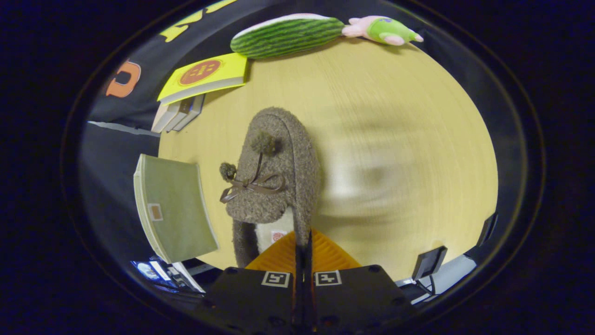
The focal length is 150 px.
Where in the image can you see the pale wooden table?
(395, 116)

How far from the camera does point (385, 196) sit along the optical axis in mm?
190

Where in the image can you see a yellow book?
(204,77)

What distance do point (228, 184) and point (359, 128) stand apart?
285mm

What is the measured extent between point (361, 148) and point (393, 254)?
7.71 inches

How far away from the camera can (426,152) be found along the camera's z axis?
167 mm

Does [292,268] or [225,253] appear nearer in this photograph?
[292,268]

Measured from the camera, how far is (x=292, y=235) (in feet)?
0.431

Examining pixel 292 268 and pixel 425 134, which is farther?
pixel 425 134

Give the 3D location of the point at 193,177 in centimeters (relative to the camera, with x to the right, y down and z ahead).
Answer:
(-29.6, 1.3, 33.2)

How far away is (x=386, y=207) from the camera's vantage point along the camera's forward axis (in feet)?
0.616

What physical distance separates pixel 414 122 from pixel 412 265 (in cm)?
26.3

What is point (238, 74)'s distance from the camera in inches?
11.29

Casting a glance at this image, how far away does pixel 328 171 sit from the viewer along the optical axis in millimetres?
226

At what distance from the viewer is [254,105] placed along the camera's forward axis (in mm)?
299

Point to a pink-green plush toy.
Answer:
[383,30]

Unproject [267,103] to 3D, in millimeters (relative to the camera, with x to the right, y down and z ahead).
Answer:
(-76, -169, 284)

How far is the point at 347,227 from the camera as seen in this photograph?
207 millimetres

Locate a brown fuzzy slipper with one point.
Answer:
[274, 177]

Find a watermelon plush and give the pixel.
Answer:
(288, 35)

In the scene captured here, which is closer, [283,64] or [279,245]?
[279,245]

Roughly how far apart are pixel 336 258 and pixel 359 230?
0.127m
